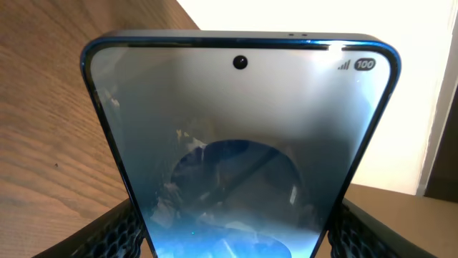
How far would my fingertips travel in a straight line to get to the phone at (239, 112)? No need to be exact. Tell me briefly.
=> Looks like 0.05 meters.
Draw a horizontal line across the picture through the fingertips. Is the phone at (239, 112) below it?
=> No.
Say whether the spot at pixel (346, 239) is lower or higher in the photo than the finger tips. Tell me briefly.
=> The spot at pixel (346, 239) is lower in the photo.
